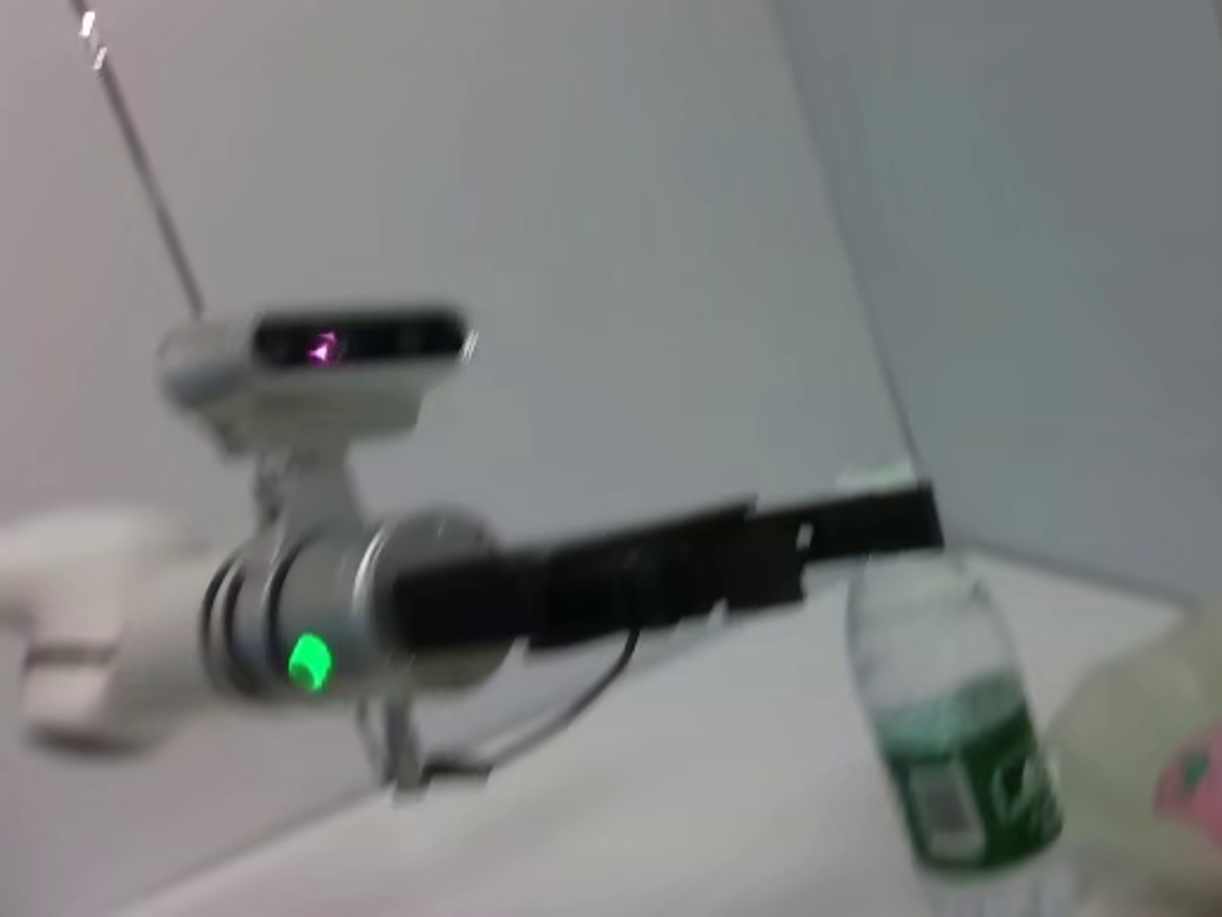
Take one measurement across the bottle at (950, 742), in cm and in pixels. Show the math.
Real size ≈ 5.5 cm
Endpoints: (885, 761), (1030, 719)
Apparent size = sqrt((1030 - 885)^2 + (761 - 719)^2) = 151 px
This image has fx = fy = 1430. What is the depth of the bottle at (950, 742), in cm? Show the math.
Distance from the camera = focal length * real size / apparent size = 1430 * 5.5 / 151 = 52.1 cm
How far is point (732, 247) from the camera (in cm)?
95.1
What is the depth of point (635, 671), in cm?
93.3
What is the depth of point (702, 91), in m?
0.94
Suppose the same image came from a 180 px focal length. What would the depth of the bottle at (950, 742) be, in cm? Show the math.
Distance from the camera = focal length * real size / apparent size = 180 * 5.5 / 151 = 6.6 cm
